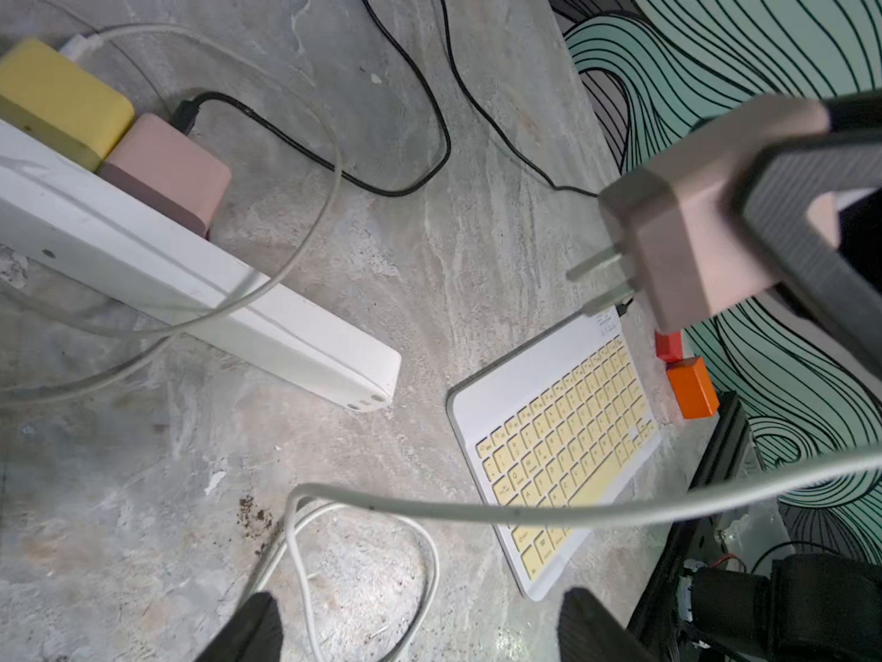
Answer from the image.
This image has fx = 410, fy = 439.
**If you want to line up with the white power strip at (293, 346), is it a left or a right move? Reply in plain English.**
It's left for the white power strip at (293, 346).

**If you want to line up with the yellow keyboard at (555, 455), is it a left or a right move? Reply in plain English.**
It's right for the yellow keyboard at (555, 455).

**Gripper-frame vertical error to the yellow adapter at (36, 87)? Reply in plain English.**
It's 0.109 meters up.

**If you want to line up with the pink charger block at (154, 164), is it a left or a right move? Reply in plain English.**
It's left for the pink charger block at (154, 164).

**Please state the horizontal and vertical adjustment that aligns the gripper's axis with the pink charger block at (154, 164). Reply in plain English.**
It's 0.113 meters left and 0.084 meters up.

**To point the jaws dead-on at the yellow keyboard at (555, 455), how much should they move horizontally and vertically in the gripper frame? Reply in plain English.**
Move 0.109 meters right and 0.113 meters down.

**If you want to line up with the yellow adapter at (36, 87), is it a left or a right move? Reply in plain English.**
It's left for the yellow adapter at (36, 87).

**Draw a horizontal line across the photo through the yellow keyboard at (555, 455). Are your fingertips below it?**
Yes.

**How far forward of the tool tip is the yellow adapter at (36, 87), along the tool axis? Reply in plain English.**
Close to 0.126 meters.

